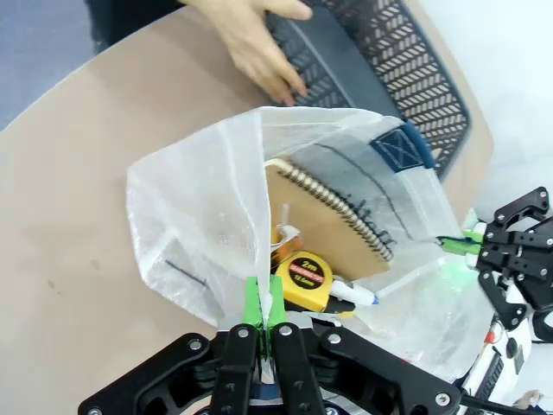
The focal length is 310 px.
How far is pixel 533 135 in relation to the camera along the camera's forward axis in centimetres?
89.0

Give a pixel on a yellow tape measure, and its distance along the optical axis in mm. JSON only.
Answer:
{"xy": [305, 277], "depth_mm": 307}

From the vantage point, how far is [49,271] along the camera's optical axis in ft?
0.888

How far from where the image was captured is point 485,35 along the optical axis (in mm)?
743

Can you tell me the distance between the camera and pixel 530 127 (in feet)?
2.882

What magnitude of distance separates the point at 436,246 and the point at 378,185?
3.67 inches

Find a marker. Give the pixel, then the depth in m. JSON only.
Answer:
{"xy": [355, 294], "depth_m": 0.339}

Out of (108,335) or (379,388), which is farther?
(108,335)

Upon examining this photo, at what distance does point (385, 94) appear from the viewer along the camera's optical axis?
1.570 ft

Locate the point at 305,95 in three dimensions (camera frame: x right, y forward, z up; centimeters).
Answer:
(3.2, 32.5, 12.7)

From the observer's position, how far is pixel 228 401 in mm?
69

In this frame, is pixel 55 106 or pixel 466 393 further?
pixel 466 393

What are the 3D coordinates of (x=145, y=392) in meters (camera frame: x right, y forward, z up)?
(-0.037, 0.073, -0.051)

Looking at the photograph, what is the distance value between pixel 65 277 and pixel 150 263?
0.101 m

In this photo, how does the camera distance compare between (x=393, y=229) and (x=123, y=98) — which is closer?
(x=393, y=229)

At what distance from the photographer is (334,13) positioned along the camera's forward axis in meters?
0.439

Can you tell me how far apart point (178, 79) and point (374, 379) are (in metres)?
0.367

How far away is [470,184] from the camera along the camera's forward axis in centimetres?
61.7

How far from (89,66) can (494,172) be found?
1.506m

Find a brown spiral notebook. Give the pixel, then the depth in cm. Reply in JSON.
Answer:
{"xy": [333, 224], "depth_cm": 27.4}
